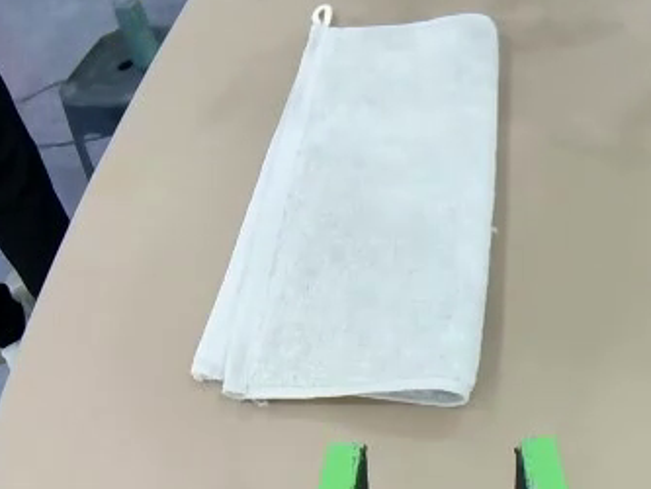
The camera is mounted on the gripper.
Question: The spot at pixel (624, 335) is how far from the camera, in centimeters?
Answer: 40 cm

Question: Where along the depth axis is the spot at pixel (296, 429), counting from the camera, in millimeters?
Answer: 405 mm

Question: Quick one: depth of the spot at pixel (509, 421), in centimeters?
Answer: 38 cm

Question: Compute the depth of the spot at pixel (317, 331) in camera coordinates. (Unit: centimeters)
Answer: 44 cm

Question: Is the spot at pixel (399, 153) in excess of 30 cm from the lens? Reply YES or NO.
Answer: YES

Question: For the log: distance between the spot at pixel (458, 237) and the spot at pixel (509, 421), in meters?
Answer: 0.13 m

